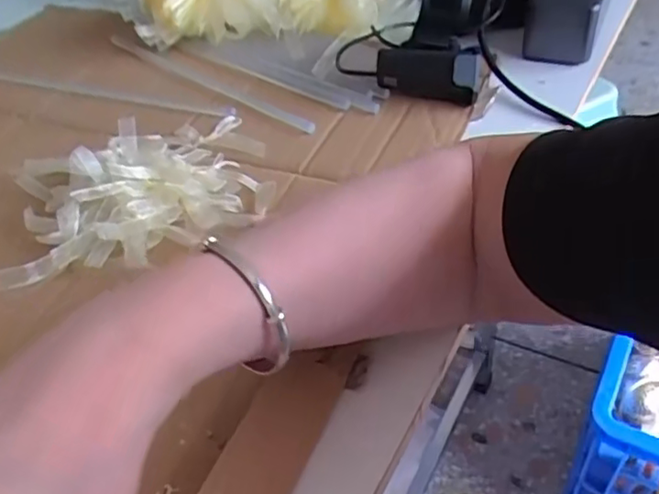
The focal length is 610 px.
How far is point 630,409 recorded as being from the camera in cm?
71.0

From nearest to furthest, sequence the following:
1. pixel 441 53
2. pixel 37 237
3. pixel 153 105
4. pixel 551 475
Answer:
1. pixel 37 237
2. pixel 441 53
3. pixel 153 105
4. pixel 551 475

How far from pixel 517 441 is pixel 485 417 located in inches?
2.62

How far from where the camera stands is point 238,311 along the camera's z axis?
0.23 m

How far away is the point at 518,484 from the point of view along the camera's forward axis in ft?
3.38

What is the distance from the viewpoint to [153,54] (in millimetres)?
545

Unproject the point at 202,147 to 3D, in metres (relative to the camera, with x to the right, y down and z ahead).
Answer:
(-0.092, -0.073, 0.447)

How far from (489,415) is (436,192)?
93.4cm

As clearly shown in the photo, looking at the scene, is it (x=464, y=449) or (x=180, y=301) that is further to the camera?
(x=464, y=449)

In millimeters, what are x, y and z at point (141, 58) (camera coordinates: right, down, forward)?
(-168, -169, 550)

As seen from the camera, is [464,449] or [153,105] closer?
[153,105]

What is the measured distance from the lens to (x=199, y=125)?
1.586 ft

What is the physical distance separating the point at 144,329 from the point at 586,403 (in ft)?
3.53

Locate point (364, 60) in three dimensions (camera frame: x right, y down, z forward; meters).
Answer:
(0.027, -0.146, 0.478)

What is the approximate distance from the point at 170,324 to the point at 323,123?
0.909ft

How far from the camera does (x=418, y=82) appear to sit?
0.45 metres

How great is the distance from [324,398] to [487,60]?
28.8cm

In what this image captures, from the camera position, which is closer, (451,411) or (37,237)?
(37,237)

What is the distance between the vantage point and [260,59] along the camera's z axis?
0.51 meters

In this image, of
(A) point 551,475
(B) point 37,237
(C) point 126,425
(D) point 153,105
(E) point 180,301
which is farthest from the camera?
(A) point 551,475

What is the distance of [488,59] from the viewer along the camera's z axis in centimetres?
45.7

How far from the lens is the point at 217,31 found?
21.36 inches

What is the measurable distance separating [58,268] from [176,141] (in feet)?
0.46
